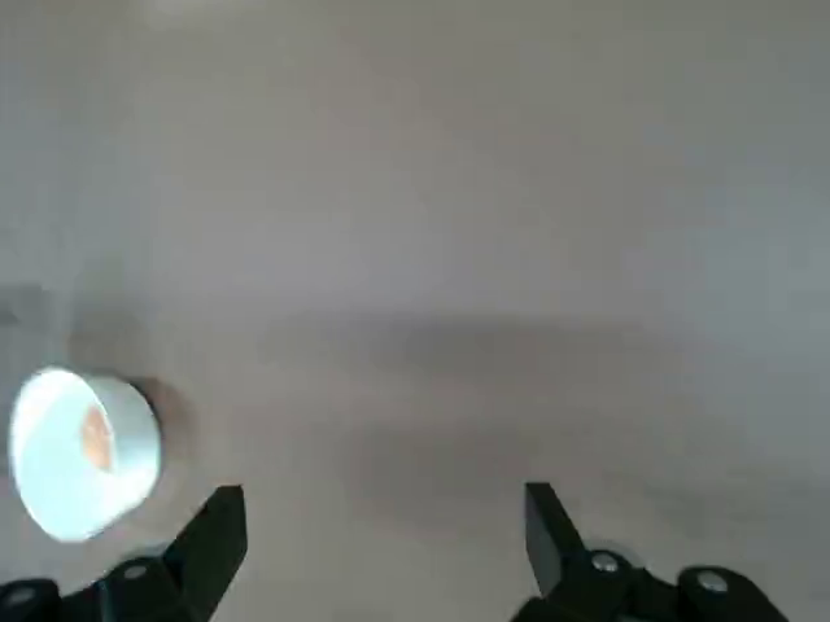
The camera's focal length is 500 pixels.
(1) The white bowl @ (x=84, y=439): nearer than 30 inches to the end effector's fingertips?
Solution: Yes
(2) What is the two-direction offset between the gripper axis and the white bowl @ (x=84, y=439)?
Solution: 10.1 inches to the left; 2.9 inches down
